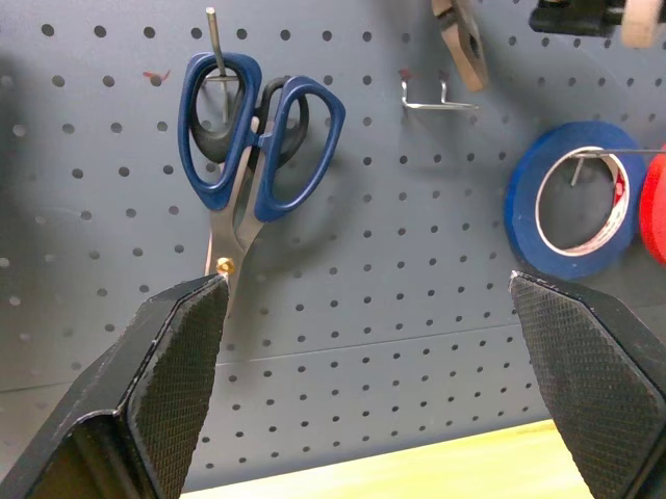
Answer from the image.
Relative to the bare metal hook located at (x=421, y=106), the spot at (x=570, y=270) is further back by 4.7 cm.
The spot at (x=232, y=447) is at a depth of 30.7 cm.
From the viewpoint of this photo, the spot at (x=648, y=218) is 28.5 cm away.
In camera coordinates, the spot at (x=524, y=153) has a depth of 28.1 cm.
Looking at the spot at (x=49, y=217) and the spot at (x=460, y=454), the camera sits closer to the spot at (x=49, y=217).
